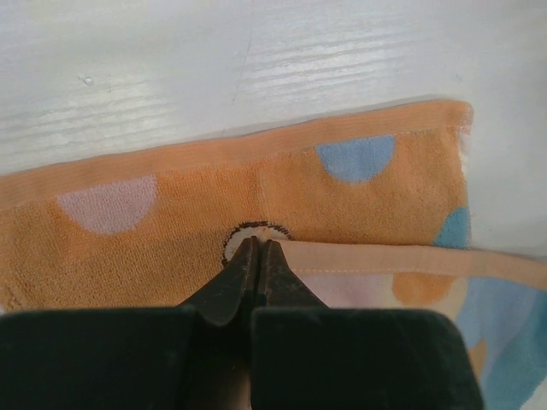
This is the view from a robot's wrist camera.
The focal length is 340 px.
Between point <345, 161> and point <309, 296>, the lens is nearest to point <309, 296>.
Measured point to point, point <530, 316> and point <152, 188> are 24.5 cm apart.
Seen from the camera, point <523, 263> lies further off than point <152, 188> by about 5.4 cm.
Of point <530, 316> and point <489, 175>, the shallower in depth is point <489, 175>.
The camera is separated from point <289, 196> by 16.0 cm.
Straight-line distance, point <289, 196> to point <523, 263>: 15.7 cm.
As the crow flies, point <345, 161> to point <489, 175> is 8.7 cm.
